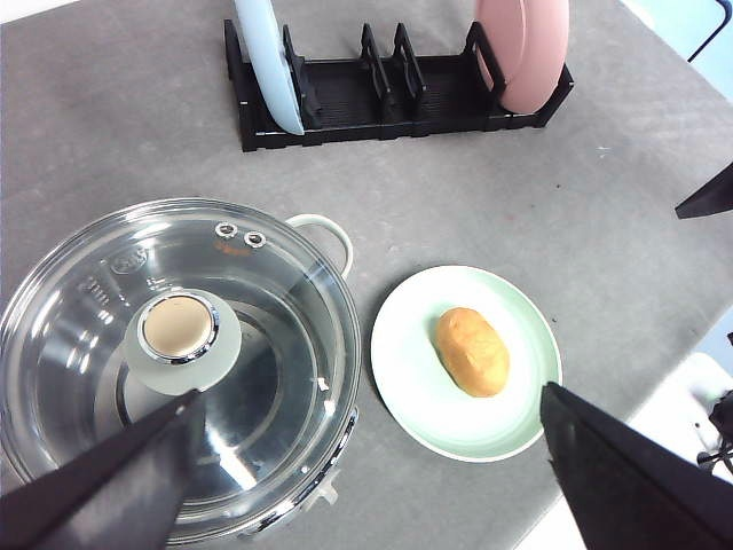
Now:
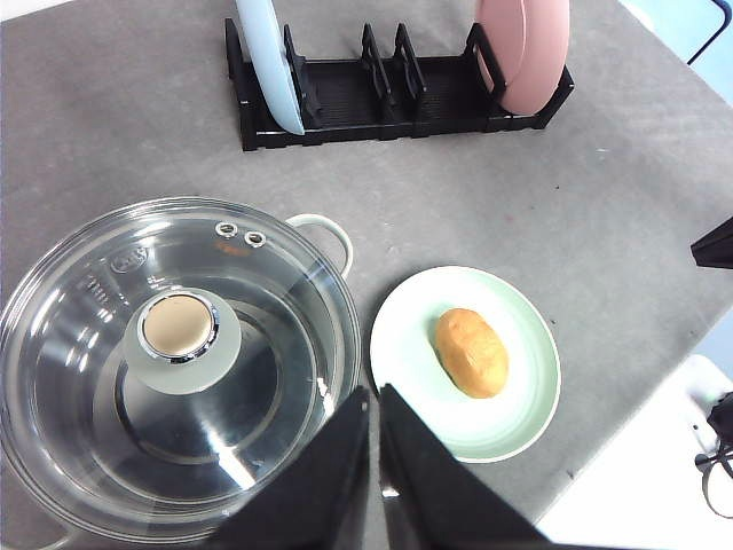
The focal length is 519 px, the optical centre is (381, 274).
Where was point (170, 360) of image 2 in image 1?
[170, 361]
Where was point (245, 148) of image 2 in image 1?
[245, 148]
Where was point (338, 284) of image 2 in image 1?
[338, 284]
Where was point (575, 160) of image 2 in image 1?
[575, 159]
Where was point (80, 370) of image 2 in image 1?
[81, 372]
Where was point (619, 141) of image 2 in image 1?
[619, 139]
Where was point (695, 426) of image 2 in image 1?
[697, 424]
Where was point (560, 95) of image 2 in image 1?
[560, 93]
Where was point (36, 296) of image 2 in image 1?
[36, 298]
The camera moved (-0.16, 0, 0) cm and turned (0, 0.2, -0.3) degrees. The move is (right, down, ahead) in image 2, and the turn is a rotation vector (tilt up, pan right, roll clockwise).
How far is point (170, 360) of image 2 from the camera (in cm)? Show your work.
Match in image 1: (170, 361)
Lens distortion: small
Without the rotation = (170, 361) rotated by (0, -0.2, 0.3) degrees = (167, 360)
Parallax in x = 167 - 170 = -3 px, too small to triangulate
Depth ≈ 31.1 cm
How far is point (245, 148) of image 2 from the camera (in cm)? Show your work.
Match in image 1: (245, 148)
Lens distortion: small
Without the rotation = (245, 148) rotated by (0, -0.2, 0.3) degrees = (244, 147)
Parallax in x = 244 - 245 = -1 px, too small to triangulate
Depth ≈ 61.1 cm
